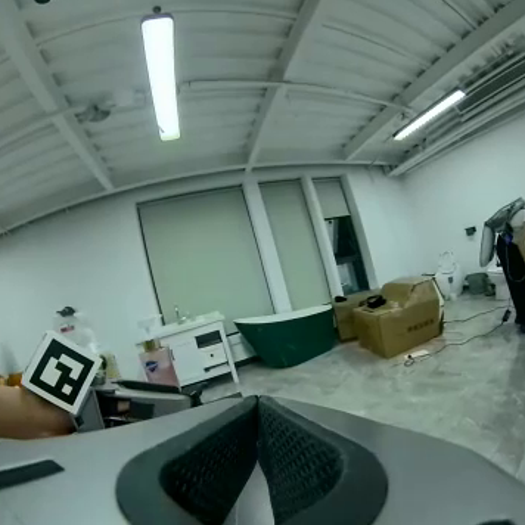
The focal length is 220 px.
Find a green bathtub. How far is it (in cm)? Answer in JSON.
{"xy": [285, 341], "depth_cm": 247.0}
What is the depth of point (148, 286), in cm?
274.7
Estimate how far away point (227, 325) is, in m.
3.063
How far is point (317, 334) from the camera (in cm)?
259.5
